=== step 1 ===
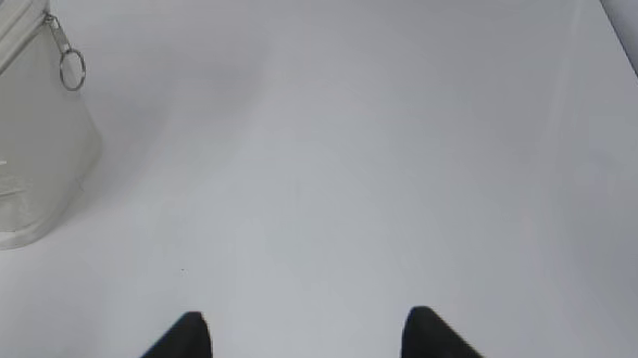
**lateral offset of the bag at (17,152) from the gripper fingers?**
Left: 190 mm.

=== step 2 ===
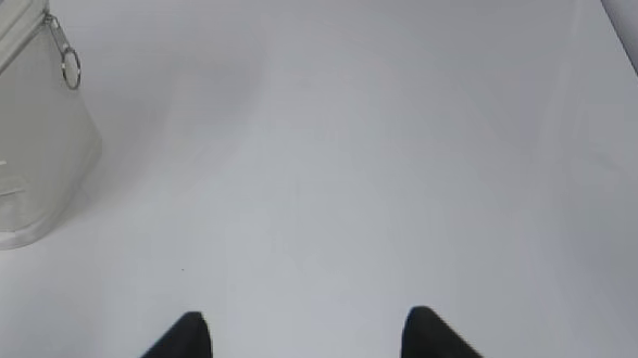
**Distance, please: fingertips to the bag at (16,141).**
321 mm.

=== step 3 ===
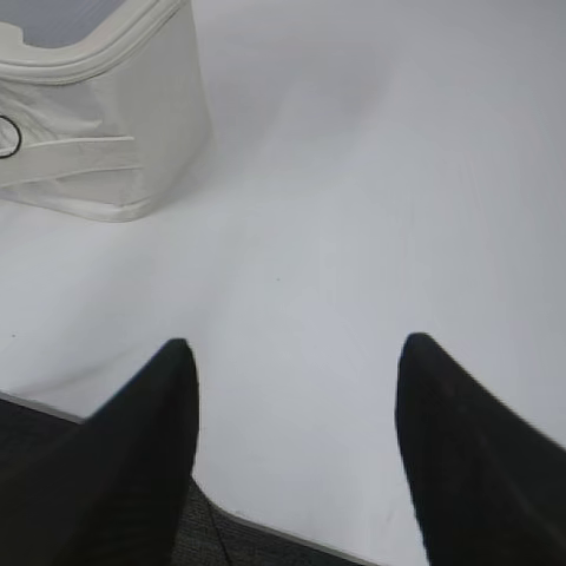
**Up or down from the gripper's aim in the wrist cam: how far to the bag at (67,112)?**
Up: 8 mm.

